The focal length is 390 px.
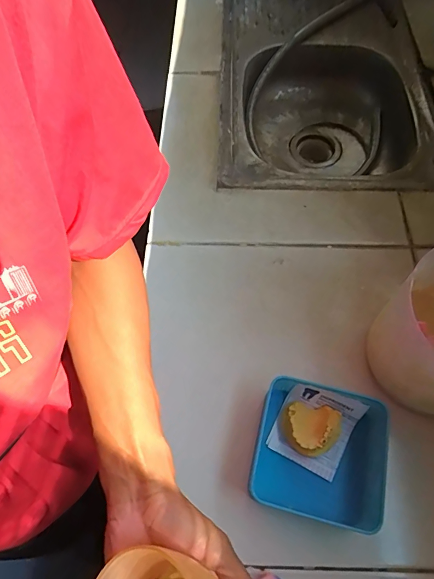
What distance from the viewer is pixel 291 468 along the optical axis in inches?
17.39

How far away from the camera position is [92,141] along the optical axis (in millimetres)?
268

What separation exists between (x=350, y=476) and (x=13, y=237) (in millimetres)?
402

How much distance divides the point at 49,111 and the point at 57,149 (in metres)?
0.025

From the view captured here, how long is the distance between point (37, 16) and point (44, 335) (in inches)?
7.61

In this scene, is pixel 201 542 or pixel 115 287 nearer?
pixel 201 542

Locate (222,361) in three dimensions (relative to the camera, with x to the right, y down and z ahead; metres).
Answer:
(0.007, 0.098, 0.531)

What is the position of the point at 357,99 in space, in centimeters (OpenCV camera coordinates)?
(30.0, -40.5, 82.9)

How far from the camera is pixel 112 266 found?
362 millimetres

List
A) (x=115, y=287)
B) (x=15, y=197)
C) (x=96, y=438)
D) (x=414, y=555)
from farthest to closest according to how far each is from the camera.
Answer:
(x=414, y=555)
(x=115, y=287)
(x=96, y=438)
(x=15, y=197)

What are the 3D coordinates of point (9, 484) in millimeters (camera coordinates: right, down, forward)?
(-172, 161, 325)

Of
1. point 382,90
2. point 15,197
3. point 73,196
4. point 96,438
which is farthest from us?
point 382,90

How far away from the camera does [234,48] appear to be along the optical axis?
805 millimetres

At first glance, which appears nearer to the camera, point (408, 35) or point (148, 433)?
point (148, 433)

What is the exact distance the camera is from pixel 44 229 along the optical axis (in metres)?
0.250

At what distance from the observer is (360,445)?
0.438 meters

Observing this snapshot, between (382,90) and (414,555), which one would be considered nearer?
(414,555)

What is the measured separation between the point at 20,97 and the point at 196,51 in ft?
2.432

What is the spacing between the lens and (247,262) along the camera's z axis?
579 millimetres

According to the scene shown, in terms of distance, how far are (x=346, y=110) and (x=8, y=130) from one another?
83.4 centimetres

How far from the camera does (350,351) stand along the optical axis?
0.504 m

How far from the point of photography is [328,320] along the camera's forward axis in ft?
1.733

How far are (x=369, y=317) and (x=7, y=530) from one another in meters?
0.461
